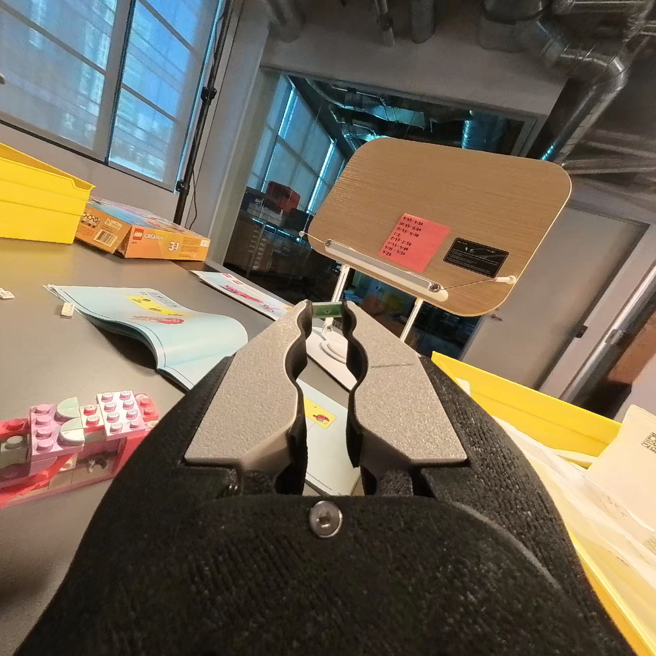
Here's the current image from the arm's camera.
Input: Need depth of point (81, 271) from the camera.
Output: roughly 0.37 metres
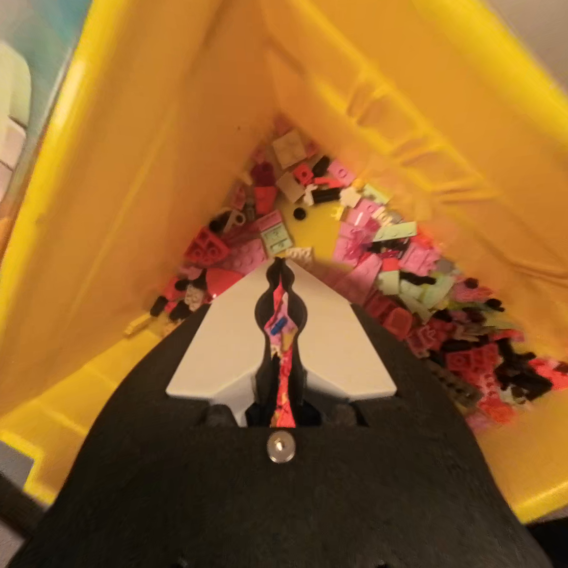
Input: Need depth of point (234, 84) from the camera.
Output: roughly 0.09 metres
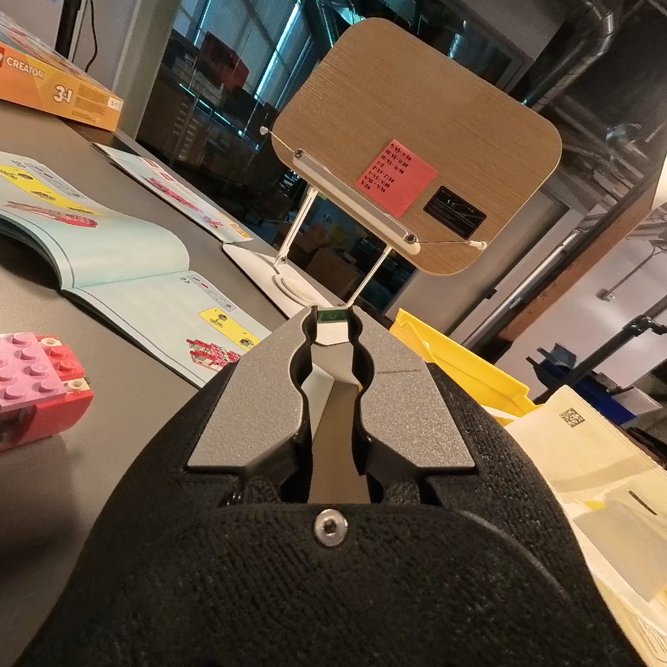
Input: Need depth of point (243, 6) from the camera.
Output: roughly 3.51 metres
